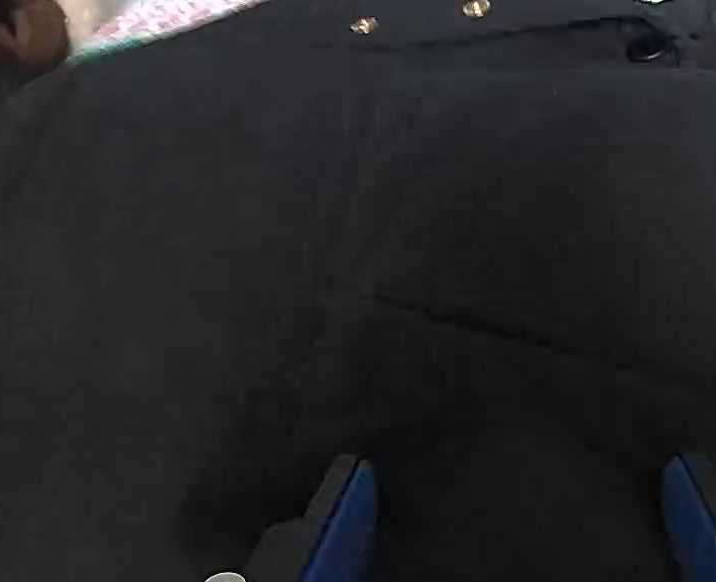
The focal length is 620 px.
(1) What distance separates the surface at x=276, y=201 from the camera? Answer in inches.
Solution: 7.4in.
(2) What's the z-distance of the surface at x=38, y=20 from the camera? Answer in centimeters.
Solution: 35.9cm.
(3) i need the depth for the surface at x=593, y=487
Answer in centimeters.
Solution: 11.0cm.
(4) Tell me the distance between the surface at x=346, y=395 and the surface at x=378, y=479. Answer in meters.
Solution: 0.023m.
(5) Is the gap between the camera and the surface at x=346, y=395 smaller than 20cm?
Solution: Yes.
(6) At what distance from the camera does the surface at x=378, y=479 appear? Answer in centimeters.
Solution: 12.7cm.
